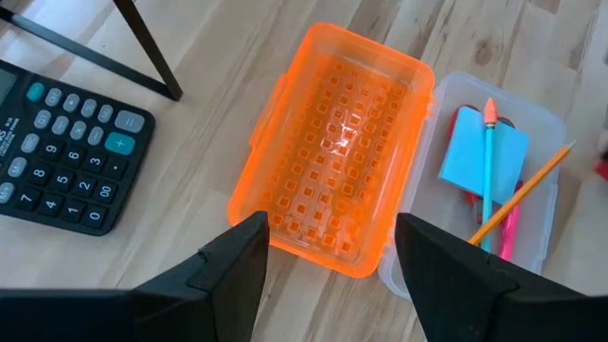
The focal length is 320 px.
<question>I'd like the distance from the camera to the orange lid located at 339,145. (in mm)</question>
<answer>320 millimeters</answer>
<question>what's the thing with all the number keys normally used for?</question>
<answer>doing sums</answer>
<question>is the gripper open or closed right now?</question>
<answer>the gripper is open.</answer>
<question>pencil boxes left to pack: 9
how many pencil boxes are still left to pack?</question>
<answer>9 pencil boxes</answer>
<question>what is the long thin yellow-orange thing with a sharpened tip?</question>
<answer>pencil</answer>
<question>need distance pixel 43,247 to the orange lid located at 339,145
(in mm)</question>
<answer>277 millimeters</answer>
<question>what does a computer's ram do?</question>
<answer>it holds the data and programs the computer is using at the moment so it can get to them quickly.</answer>
